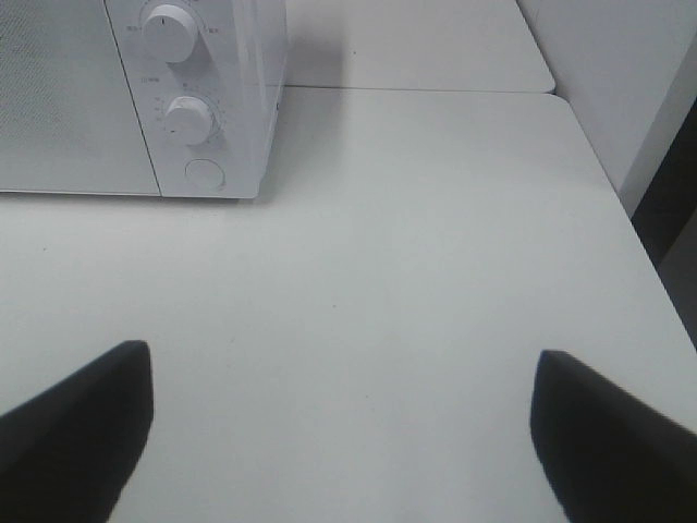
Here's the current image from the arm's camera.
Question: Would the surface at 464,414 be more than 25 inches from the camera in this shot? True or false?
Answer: False.

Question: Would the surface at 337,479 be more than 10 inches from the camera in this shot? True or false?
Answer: True.

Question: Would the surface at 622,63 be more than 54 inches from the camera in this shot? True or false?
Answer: False.

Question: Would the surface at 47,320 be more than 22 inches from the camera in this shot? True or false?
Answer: False.

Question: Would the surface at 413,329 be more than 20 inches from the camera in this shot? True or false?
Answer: False.

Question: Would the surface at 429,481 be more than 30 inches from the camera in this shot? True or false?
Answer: False.

